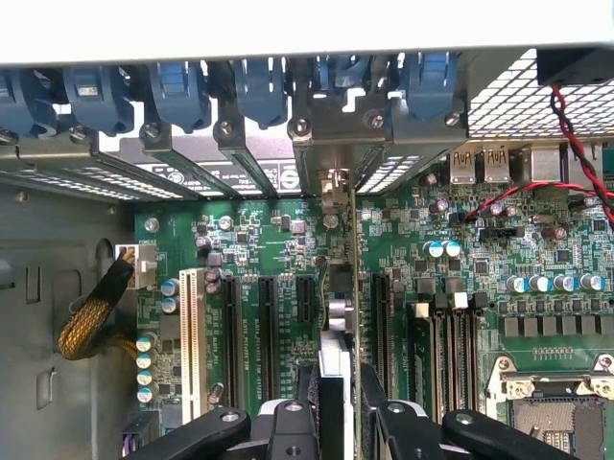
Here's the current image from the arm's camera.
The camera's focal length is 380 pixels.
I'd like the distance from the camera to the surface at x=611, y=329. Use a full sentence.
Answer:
The image puts the surface at x=611, y=329 at a depth of 0.203 m.
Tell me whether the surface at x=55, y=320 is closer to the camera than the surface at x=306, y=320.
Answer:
Yes
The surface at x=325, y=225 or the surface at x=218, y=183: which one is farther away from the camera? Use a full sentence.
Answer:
Between the surface at x=325, y=225 and the surface at x=218, y=183, the one lying at greater depth is the surface at x=325, y=225.
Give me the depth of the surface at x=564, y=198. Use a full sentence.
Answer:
Looking through the camera, the surface at x=564, y=198 is about 0.204 m away.
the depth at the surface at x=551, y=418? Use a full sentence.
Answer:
The distance between the lens and the surface at x=551, y=418 is 0.205 m.
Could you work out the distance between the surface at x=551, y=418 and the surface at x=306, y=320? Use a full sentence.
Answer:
The 3D distance between the surface at x=551, y=418 and the surface at x=306, y=320 comes to 0.145 m.
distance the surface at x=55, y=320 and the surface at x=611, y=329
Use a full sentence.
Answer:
Measured point to point, the surface at x=55, y=320 and the surface at x=611, y=329 are 0.276 m apart.
